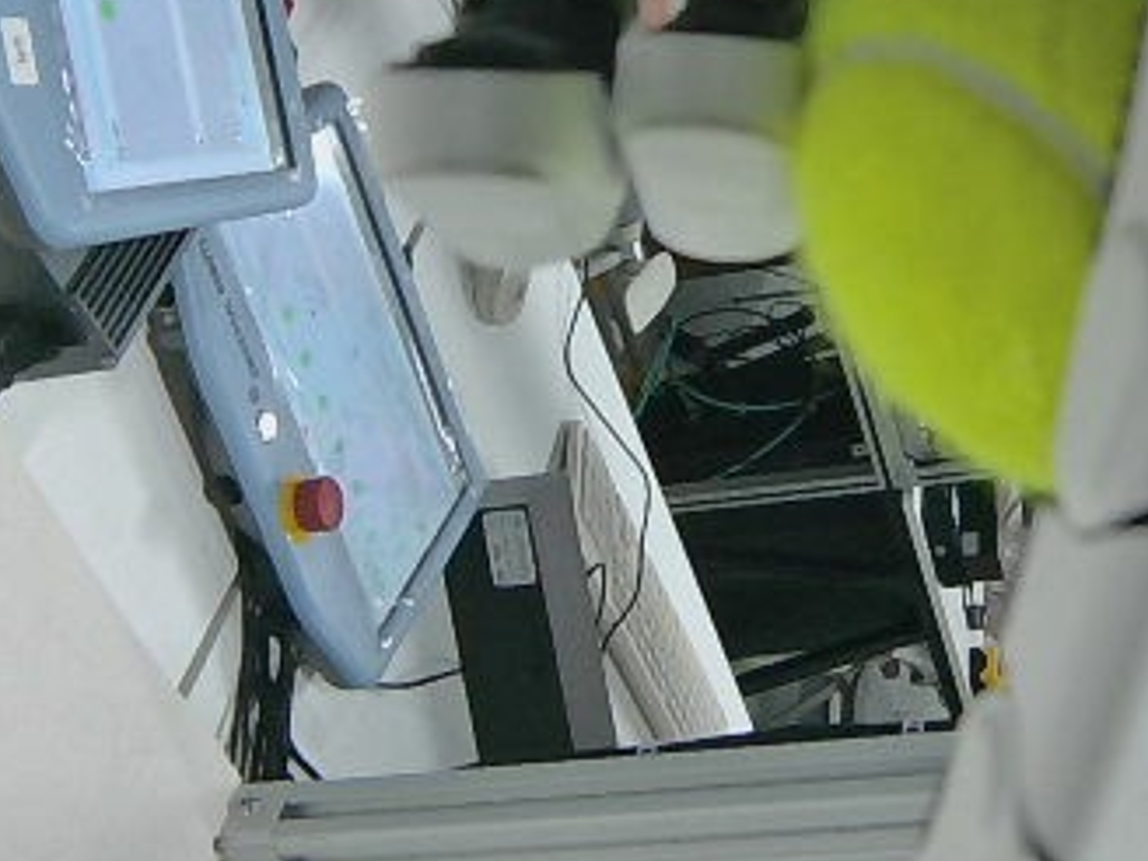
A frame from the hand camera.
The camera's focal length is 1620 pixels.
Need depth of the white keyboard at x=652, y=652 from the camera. Roughly 147.0 cm
